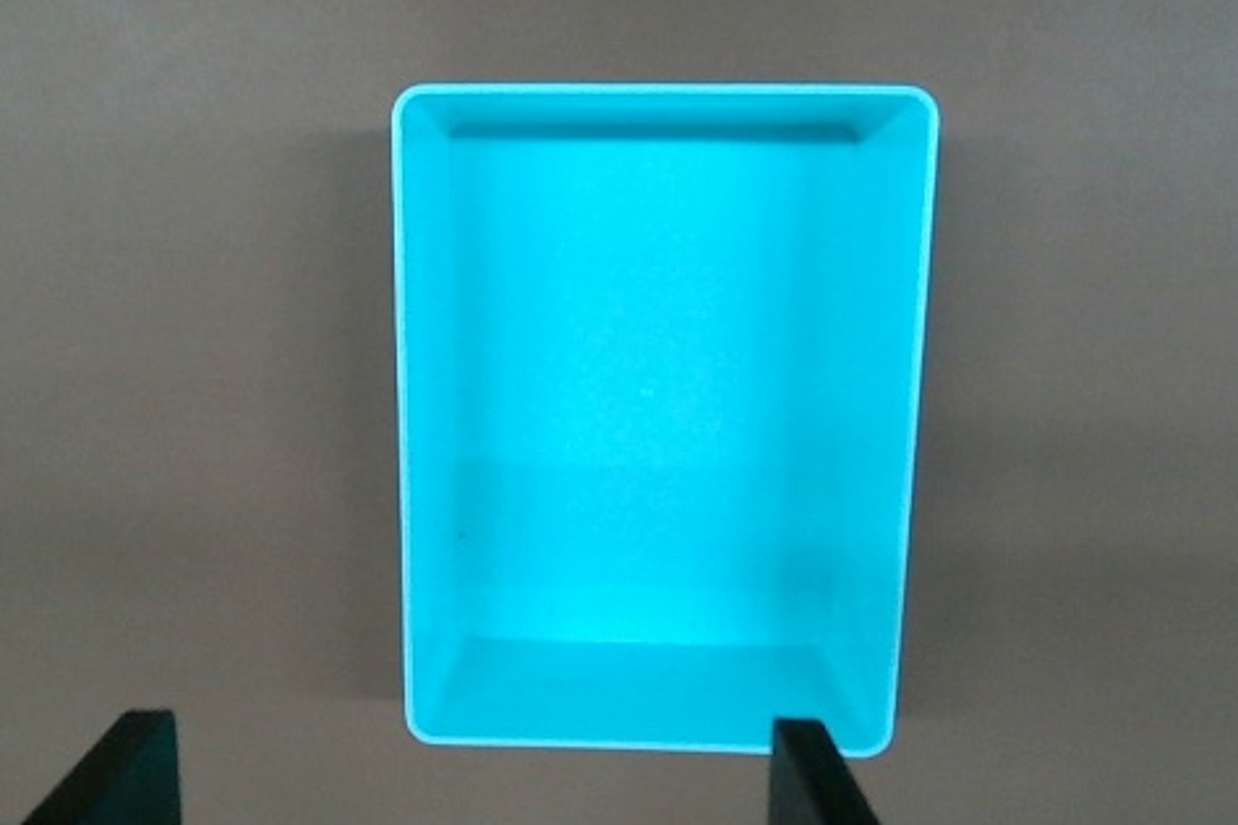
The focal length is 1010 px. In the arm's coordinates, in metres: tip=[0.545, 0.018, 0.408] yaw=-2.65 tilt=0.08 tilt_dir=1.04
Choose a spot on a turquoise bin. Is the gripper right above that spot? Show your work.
Turquoise bin: at (662, 283)
Going straight down, the gripper lands at: (571, 365)
Gap right in the image ≈ 0.050 m
Gap up in the image ≈ 0.046 m
Image right, in the arm's axes = (cos(yaw), sin(yaw)) = (cos(-2.65), sin(-2.65)) = (-0.882, -0.472)
Image up, in the arm's axes = (-sin(yaw), cos(yaw)) = (0.472, -0.882)
Move = gap right × image right + gap up × image up = 0.050 × (-0.882, -0.472) + 0.046 × (0.472, -0.882) = (-0.022, -0.064) m
Target = tip + move = (0.545, 0.018) + (-0.022, -0.064) = (0.523, -0.046) m
Distance to move = √((-0.022)² + (-0.064)²) = 0.068 m
Lined up (within 0.02 m)? 0.068 ≥ 0.02, so no
